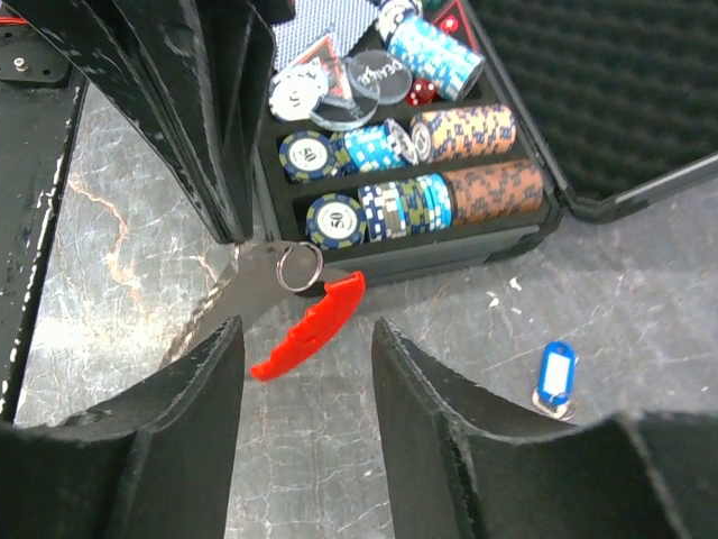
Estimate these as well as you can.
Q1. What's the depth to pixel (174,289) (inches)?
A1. It's roughly 13.3 in from the lens.

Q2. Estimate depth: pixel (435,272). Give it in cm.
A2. Close to 37.0 cm.

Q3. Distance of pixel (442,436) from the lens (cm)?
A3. The camera is 7.2 cm from pixel (442,436).

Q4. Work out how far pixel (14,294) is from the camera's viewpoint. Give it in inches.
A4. The depth is 12.3 in.

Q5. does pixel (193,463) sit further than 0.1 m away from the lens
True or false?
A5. False.

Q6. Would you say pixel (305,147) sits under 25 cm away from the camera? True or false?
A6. False.

